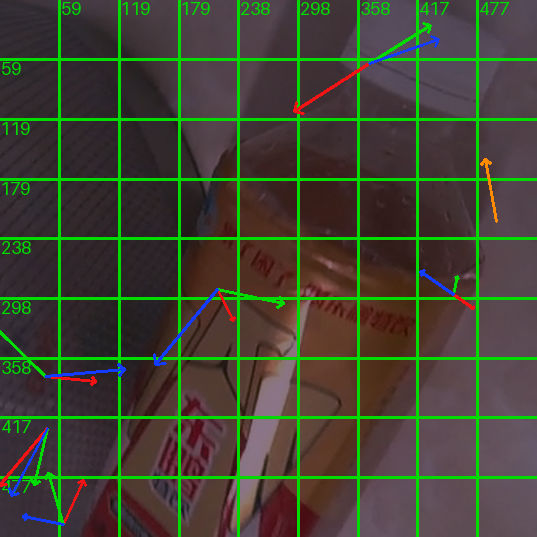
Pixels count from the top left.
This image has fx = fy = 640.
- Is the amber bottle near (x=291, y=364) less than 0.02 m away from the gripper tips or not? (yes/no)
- No
